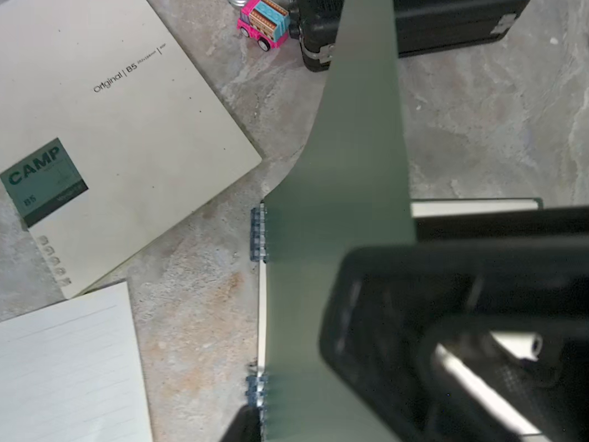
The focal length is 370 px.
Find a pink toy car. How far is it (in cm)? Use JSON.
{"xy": [264, 20], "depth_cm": 33.4}
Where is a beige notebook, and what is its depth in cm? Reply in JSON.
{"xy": [112, 140], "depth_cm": 33.2}
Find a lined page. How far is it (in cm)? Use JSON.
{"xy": [20, 427], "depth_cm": 27.5}
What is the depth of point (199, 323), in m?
0.302
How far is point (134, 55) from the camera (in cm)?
35.3
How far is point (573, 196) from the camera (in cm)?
35.1
